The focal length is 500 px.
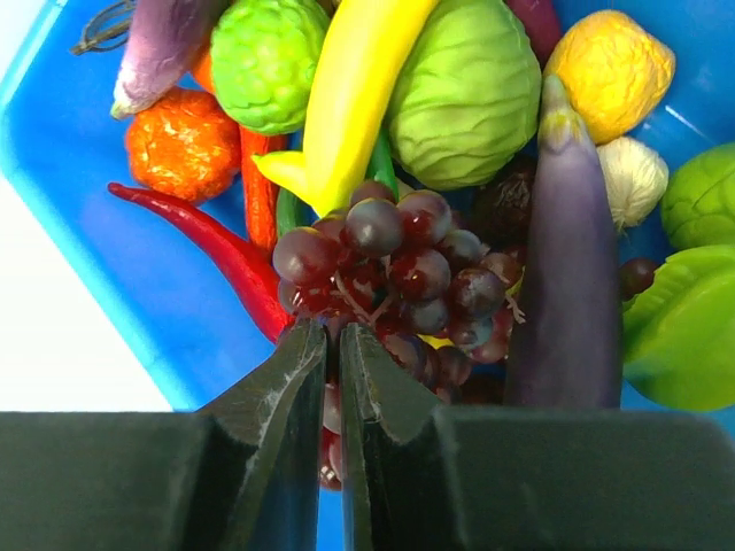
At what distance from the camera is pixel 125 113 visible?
0.998 ft

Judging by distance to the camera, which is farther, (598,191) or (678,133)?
(678,133)

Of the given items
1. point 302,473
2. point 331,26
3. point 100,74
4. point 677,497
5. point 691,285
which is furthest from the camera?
point 100,74

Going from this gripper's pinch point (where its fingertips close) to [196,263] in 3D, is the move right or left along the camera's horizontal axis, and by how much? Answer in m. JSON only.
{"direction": "left", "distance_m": 0.099}

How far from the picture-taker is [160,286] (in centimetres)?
27.3

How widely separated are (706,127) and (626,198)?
6.3 cm

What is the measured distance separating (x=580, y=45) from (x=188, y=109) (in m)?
0.230

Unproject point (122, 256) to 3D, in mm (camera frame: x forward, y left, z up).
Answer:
(271, 138, 11)

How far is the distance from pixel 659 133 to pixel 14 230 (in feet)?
1.733

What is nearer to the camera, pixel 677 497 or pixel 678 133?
pixel 677 497

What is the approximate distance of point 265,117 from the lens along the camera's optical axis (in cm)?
24.8

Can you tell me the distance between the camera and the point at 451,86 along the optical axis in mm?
216

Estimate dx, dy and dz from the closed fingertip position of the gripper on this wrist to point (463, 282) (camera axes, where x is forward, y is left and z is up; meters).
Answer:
(0.016, -0.042, 0.015)

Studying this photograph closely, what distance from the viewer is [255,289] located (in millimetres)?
302

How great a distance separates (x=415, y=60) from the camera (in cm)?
21.8

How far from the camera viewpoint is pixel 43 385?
0.437 m

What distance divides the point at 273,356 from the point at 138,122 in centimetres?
27.0

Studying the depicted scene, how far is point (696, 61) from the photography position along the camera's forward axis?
234 mm

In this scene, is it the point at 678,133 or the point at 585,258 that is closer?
the point at 585,258

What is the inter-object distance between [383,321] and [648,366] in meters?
0.130

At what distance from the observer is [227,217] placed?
35.2 centimetres

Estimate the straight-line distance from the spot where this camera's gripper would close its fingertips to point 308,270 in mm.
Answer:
23

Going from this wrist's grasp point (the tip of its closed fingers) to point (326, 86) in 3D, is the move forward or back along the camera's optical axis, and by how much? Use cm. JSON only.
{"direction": "forward", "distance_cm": 6.5}

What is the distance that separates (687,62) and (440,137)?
0.405ft

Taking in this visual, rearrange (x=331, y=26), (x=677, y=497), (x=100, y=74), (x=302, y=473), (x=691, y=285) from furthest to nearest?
(x=100, y=74), (x=331, y=26), (x=691, y=285), (x=302, y=473), (x=677, y=497)

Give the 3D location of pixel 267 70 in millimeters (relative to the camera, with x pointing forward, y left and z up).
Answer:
(231, 48, 97)

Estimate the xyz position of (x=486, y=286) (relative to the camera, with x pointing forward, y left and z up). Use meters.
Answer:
(0.163, -0.038, -0.004)
